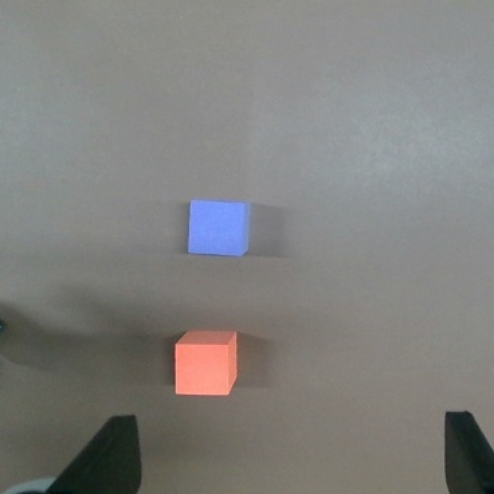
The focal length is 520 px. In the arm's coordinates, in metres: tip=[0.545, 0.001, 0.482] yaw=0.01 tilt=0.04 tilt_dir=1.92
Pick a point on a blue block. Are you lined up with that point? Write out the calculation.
Blue block: at (218, 223)
Where the gripper would land: (320, 252)
Gap right in the image ~ -0.112 m
Gap up in the image ~ 0.040 m
Image right, in the arm's axes = (cos(yaw), sin(yaw)) = (cos(0.01), sin(0.01)) = (1.000, 0.010)
Image up, in the arm's axes = (-sin(yaw), cos(yaw)) = (-0.010, 1.000)
Move = gap right * image right + gap up * image up = -0.112 * (1.000, 0.010) + 0.040 * (-0.010, 1.000) = (-0.112, 0.039) m
Goal = tip + move = (0.545, 0.001) + (-0.112, 0.039) = (0.433, 0.040) m
Length of the move = sqrt((-0.112)**2 + 0.039**2) = 0.119 m
Lined up (within 0.02 m)? 0.119 >= 0.02, so no
